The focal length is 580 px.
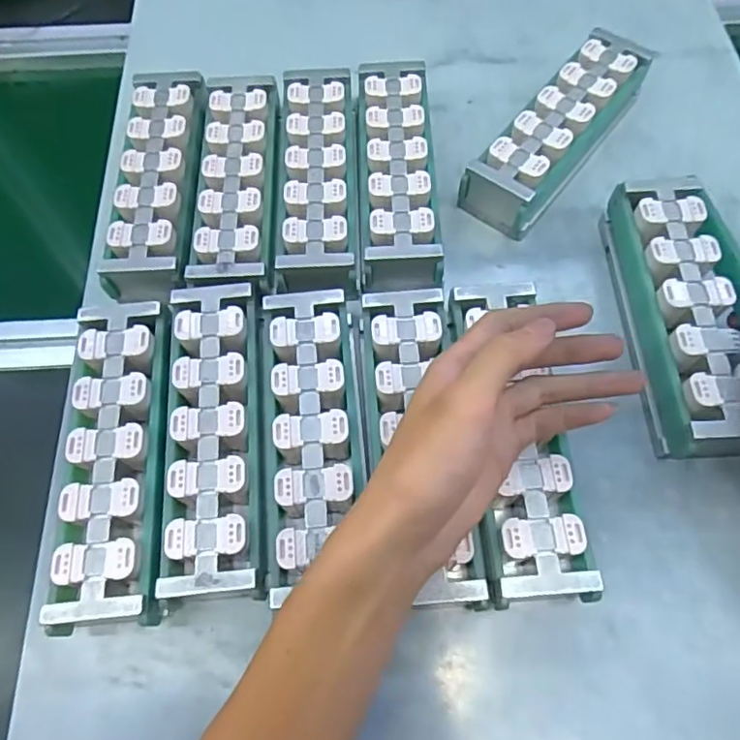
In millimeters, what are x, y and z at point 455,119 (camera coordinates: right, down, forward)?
(75, -218, 505)

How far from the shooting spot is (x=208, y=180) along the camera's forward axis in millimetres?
421

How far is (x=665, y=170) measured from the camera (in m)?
0.476

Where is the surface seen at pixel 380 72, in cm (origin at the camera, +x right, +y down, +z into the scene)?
(0.8, -23.9, 46.4)

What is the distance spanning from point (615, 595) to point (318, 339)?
0.769ft

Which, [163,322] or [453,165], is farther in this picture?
[453,165]

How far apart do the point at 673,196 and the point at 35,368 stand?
0.482 m

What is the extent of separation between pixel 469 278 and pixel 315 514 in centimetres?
21.2

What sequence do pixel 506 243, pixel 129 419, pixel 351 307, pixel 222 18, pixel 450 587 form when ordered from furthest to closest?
pixel 222 18 → pixel 506 243 → pixel 351 307 → pixel 129 419 → pixel 450 587

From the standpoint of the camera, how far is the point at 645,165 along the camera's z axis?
1.568 feet

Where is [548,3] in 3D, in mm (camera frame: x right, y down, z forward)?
(171, -352, 555)

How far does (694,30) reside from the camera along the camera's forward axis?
0.542 m

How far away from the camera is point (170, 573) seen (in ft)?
1.039

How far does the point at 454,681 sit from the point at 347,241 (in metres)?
0.281

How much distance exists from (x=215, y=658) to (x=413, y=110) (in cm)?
39.9

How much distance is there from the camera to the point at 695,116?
0.498 m

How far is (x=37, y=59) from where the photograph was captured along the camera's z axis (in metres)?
0.645

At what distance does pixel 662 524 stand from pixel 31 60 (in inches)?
30.00

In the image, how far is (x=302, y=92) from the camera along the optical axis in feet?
1.496

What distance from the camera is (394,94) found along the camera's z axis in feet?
1.487

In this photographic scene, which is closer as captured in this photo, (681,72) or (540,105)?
(540,105)

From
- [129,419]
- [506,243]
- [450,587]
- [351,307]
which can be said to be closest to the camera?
[450,587]

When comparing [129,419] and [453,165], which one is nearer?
[129,419]
